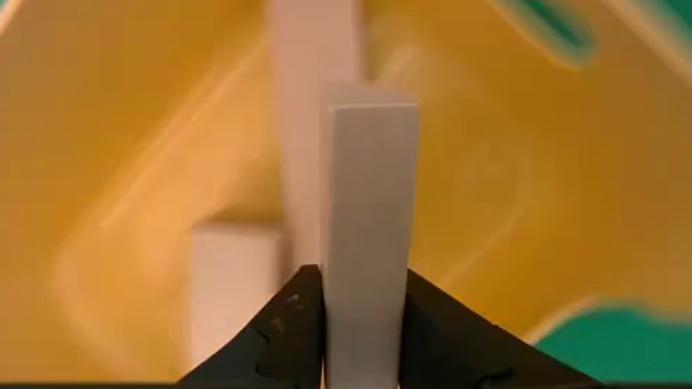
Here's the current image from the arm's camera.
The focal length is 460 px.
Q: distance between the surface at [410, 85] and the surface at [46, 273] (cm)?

16.8 centimetres.

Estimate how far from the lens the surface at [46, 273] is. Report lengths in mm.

183 millimetres.

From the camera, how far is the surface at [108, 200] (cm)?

18.2 centimetres.

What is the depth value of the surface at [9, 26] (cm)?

8.8 centimetres.

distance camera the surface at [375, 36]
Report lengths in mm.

169 millimetres.

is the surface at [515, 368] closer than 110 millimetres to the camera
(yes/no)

Yes.

